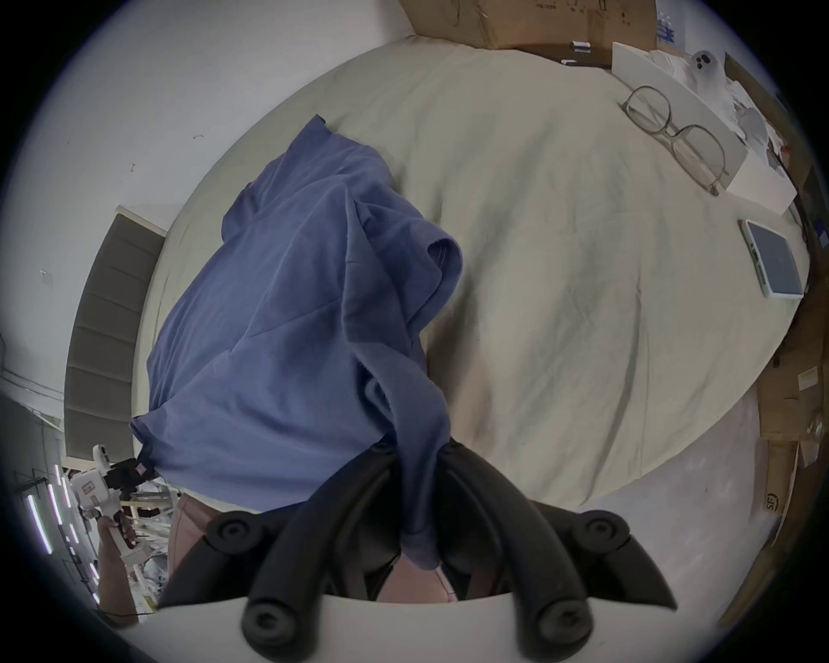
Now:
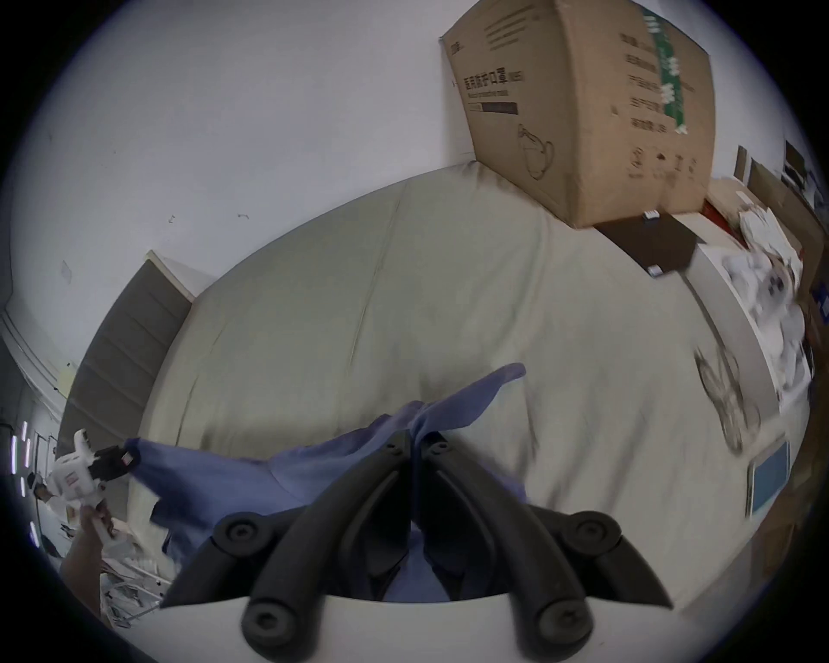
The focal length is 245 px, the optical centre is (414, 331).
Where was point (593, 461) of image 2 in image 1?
[478, 136]
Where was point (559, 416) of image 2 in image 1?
[441, 119]
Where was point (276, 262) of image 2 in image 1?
[234, 152]
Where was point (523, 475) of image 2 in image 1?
[405, 157]
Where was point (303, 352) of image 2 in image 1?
[249, 178]
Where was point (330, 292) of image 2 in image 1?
[273, 138]
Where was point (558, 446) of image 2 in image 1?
[440, 134]
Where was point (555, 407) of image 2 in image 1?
[437, 116]
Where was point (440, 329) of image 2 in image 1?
[349, 113]
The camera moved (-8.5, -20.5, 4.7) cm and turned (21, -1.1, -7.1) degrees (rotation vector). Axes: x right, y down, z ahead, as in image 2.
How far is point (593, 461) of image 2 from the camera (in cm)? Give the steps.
In image 1: (478, 136)
Lens distortion: too large to triangulate
Estimated depth ≈ 16.0 cm
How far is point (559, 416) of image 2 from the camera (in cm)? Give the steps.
In image 1: (441, 119)
Lens distortion: too large to triangulate
Estimated depth ≈ 19.6 cm
